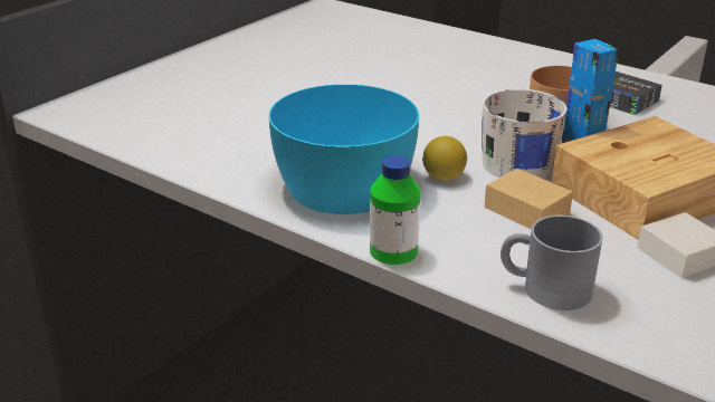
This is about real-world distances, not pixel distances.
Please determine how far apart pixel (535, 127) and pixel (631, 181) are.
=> 14 centimeters.
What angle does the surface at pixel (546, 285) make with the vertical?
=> 1 deg.
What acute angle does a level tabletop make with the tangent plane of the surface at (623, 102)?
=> 90 deg.
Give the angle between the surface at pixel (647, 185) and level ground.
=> 0 deg.
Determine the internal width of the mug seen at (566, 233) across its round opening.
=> 6 centimeters.
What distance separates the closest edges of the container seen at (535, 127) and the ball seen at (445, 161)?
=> 3 centimeters.
